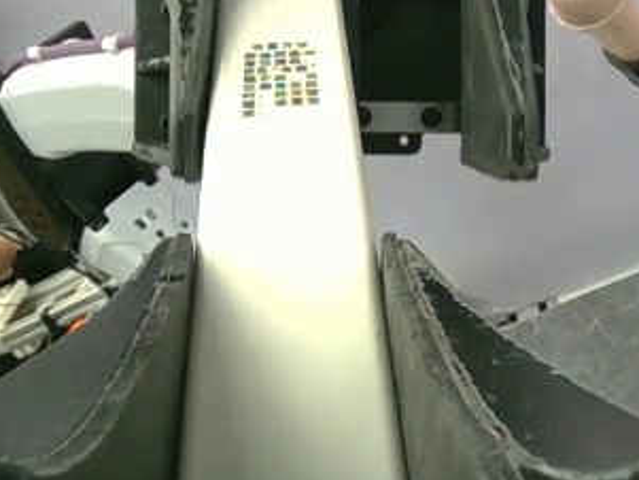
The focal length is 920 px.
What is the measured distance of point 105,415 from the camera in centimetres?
8.2

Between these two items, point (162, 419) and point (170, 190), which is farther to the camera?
point (170, 190)

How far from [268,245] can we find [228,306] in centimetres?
1.4

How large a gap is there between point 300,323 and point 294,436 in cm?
1.9

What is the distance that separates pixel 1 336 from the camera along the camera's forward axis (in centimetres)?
145.0

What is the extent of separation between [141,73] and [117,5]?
0.615m

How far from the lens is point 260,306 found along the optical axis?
13.5 cm

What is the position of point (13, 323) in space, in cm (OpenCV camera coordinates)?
(-48.5, 13.1, 146.1)

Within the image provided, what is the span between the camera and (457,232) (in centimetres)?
89.5

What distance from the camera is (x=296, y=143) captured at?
16.5 centimetres

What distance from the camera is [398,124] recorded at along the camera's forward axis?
25.4 centimetres

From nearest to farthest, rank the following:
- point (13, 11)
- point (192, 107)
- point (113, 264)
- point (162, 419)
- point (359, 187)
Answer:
point (162, 419) → point (359, 187) → point (192, 107) → point (113, 264) → point (13, 11)

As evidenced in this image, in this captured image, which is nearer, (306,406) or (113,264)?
(306,406)

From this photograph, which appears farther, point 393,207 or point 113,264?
point 393,207

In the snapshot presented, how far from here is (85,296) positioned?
4.568 feet

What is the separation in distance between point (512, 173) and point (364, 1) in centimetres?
9.0

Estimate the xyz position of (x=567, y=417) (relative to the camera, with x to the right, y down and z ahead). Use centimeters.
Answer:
(2.1, 1.5, 7.9)

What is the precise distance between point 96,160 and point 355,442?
0.506m

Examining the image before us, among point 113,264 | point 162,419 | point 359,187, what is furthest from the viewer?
point 113,264

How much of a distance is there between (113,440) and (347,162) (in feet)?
0.285

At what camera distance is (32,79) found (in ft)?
1.698

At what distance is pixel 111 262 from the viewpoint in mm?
599

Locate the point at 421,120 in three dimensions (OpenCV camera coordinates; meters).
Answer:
(0.028, -0.034, 0.255)
